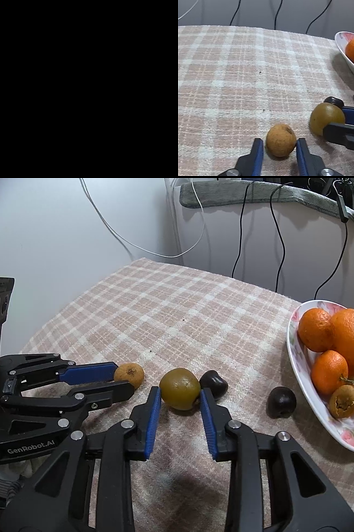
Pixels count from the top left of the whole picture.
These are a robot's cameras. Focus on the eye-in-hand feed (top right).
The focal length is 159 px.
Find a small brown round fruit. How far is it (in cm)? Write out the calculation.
Pixel: (281, 140)
Endpoints: (276, 157), (285, 124)
Apparent span = √((285 − 276)² + (157 − 124)²) = 34 px
True span ≈ 2.7 cm
Distance = focal length × true span ÷ apparent span = 159 × 2.7 ÷ 34 = 12.6 cm
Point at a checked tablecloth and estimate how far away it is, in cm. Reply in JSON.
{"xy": [179, 91], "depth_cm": 14.4}
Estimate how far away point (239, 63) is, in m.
0.19
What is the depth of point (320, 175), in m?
0.08
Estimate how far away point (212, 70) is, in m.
0.17
